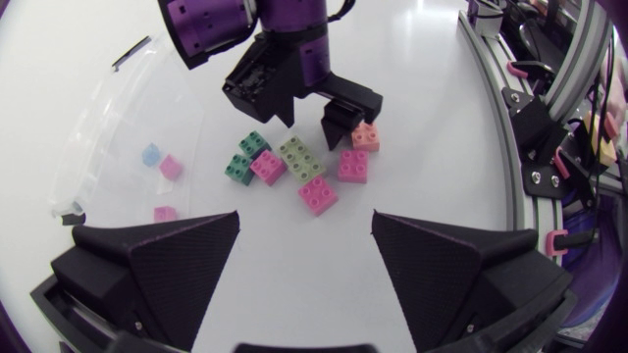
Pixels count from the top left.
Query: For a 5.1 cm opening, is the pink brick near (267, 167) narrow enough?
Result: yes
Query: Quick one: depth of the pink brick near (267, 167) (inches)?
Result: 10.4 in
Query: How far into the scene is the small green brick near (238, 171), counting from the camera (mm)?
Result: 272 mm
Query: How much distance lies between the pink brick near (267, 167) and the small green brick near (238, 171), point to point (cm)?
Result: 3.9 cm
